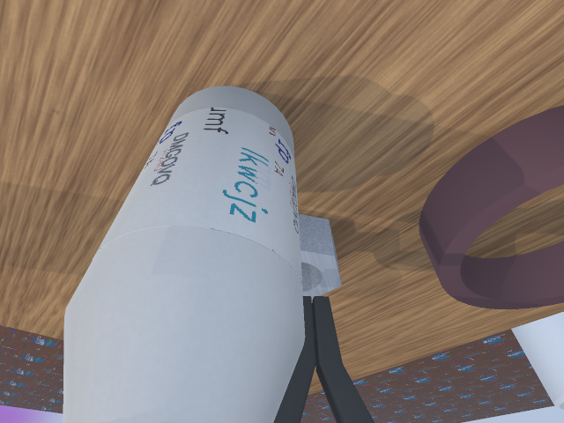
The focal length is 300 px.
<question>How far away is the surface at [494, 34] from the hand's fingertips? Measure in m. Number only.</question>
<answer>0.104</answer>
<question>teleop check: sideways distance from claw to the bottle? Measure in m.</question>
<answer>0.024 left</answer>
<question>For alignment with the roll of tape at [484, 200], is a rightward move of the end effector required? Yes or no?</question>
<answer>Yes.</answer>
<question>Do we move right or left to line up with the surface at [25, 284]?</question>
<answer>left</answer>
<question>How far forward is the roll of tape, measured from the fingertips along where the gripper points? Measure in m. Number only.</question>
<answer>0.011</answer>
